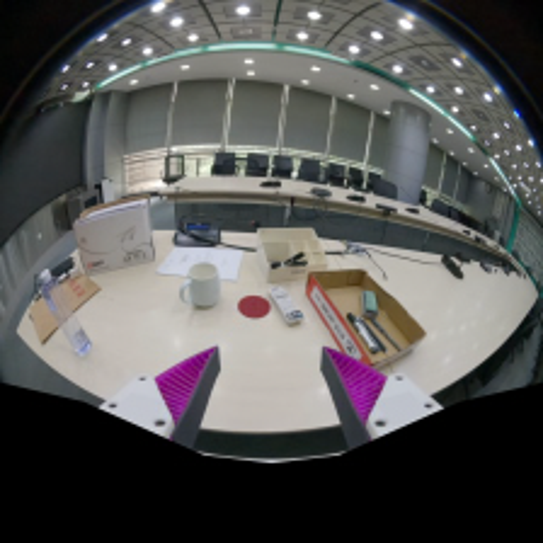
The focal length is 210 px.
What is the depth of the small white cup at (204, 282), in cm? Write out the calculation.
True size: about 11.1 cm
Edges: (194, 303), (213, 266)
Apparent size = sqrt((213 - 194)^2 + (303 - 266)^2) = 42 px
Distance from the camera = focal length * true size / apparent size = 210 * 11.1 / 42 = 55.5 cm
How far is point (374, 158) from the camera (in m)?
5.369
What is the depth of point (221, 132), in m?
4.209
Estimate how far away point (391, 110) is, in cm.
309.0
